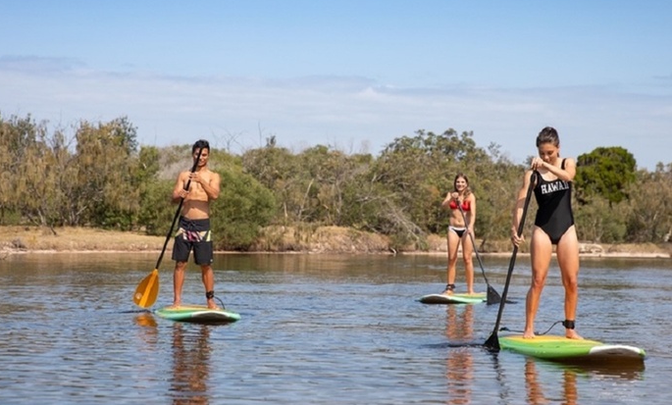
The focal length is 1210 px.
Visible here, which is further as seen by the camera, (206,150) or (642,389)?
(206,150)

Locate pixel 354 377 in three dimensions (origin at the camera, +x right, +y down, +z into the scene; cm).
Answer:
(16, 146, 1009)

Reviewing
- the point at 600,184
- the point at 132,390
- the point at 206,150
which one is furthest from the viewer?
the point at 600,184

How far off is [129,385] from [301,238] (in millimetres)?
41276

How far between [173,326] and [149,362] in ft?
11.5

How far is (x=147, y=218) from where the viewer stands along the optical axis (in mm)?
50050

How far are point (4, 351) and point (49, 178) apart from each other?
37.0 meters

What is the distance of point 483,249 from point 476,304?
37.7 m

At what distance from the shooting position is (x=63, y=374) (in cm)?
997

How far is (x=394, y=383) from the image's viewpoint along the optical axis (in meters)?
9.70

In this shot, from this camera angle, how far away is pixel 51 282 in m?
22.6

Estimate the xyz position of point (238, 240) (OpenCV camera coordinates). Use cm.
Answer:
(-386, 152, 4799)

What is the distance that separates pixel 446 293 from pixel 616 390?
31.5ft

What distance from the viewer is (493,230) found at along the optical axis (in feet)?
190

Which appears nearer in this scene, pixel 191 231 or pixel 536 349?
pixel 536 349

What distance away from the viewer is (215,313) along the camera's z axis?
14482 millimetres

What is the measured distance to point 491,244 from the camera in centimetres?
5739

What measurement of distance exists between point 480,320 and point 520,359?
4666 millimetres

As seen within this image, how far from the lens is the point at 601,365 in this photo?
11003 mm

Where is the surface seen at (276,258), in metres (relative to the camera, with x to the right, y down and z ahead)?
(-2.07, 1.94, 41.77)

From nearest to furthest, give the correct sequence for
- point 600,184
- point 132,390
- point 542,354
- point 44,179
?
point 132,390, point 542,354, point 44,179, point 600,184

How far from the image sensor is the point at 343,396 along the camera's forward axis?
901 centimetres

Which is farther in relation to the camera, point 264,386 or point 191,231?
point 191,231
